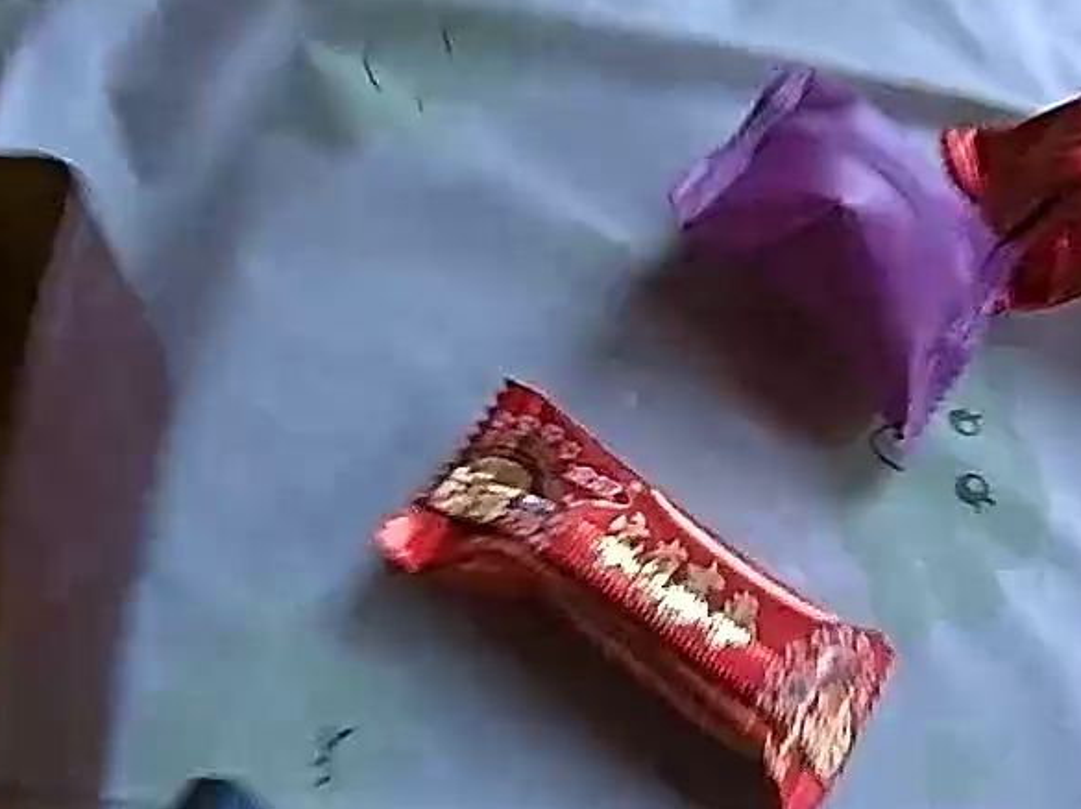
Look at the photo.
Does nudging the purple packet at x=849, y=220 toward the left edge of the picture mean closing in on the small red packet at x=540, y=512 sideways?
yes
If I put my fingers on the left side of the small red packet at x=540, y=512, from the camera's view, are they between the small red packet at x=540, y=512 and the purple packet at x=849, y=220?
no
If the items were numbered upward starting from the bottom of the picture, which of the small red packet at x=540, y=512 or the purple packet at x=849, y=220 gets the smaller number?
the small red packet
